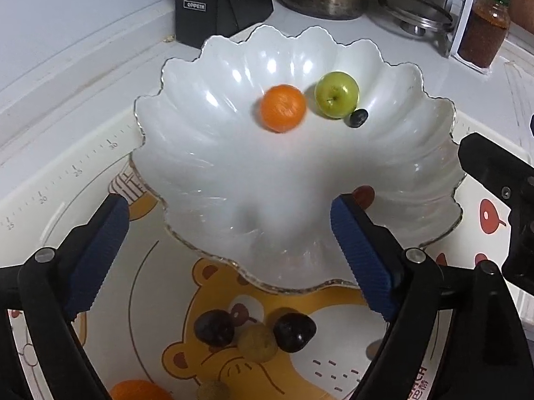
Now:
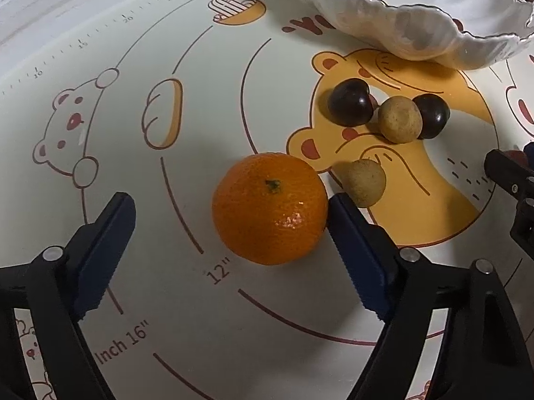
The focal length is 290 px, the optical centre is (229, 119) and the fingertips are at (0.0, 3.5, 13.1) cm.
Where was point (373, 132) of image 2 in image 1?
[236, 347]
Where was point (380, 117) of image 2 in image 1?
[237, 345]
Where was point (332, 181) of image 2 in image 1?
[195, 385]
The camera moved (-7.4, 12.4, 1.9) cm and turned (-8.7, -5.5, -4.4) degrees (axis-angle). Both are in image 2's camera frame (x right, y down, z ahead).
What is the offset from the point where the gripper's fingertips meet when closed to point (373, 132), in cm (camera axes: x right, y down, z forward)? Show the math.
Same point in image 1: (236, 347)
Lens distortion: too large to triangulate
Depth by eye ≈ 15.6 cm
Right of the camera ≈ 8.5 cm
Down from the camera ≈ 0.8 cm
Offset = (right, down, depth) − fingertips = (8.5, 0.8, 15.6) − (0.0, 3.5, 13.1) = (8.5, -2.7, 2.5) cm
Between the fingers? no
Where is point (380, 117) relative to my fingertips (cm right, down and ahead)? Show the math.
Same point in image 1: (237, 345)
Lens distortion: too large to triangulate
Depth by eye ≈ 14.5 cm
Right of the camera ≈ 8.4 cm
Down from the camera ≈ -0.1 cm
Offset = (right, down, depth) − fingertips = (8.4, -0.1, 14.5) − (0.0, 3.5, 13.1) = (8.4, -3.6, 1.4) cm
Between the fingers? no
